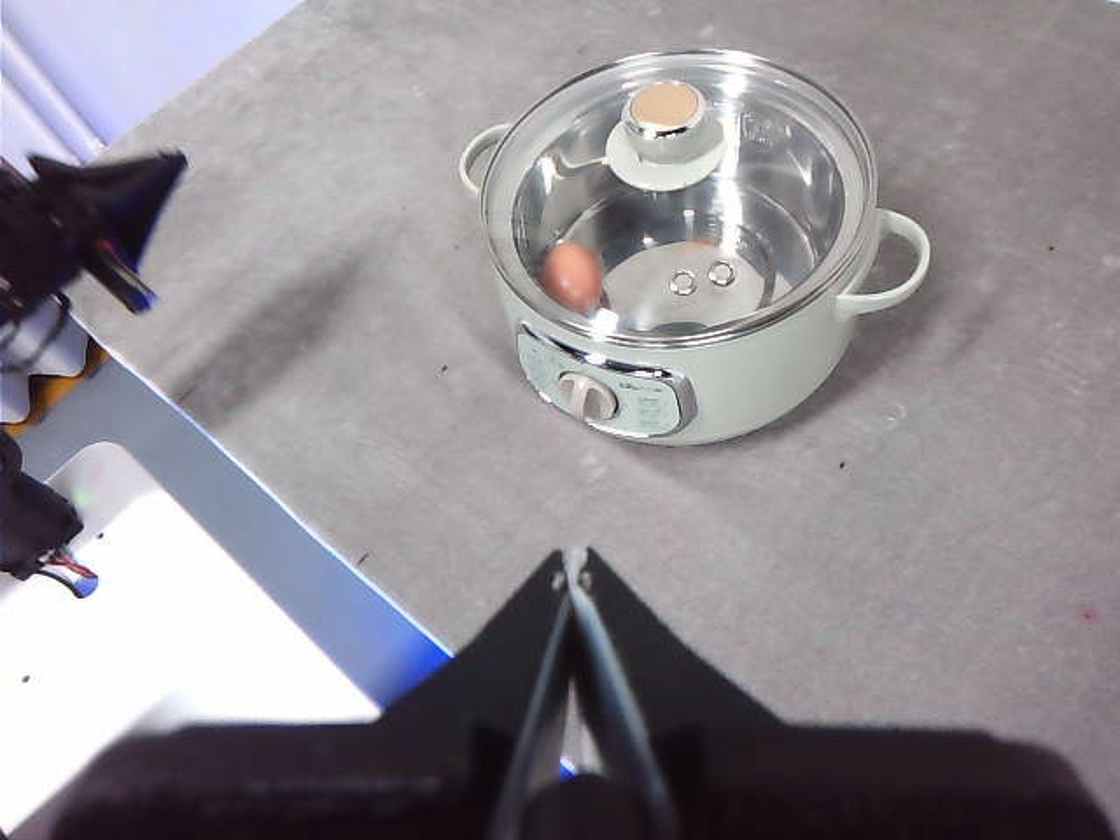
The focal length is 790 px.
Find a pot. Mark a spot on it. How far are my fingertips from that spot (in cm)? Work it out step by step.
Where the fingertips would meet: pixel (573, 569), depth ≈ 13.4 cm
Pot: pixel (700, 378), depth ≈ 45.0 cm
Forward = object depth − fingertip depth = 45.0 − 13.4 = 31.6 cm
Right of the fingertips ≈ 7.3 cm
Down from the fingertips ≈ -4.8 cm
Total distance = √(forward² + right² + down²) = √(31.6² + 7.3² + (-4.8)²) = 32.8 cm
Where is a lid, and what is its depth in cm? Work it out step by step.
Location: (770, 132)
Edge pixels: (484, 212), (875, 185)
Span in pixels = √((875 − 484)² + (212 − 185)²) = 392 px
Real span ≈ 23.7 cm
Distance = focal length × real span / span in pixels = 790 × 23.7 / 392 = 47.8 cm
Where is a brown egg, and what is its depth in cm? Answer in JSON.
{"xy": [573, 273], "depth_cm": 57.0}
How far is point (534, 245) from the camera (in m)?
0.55
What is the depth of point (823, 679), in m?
0.46
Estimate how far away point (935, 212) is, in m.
0.61
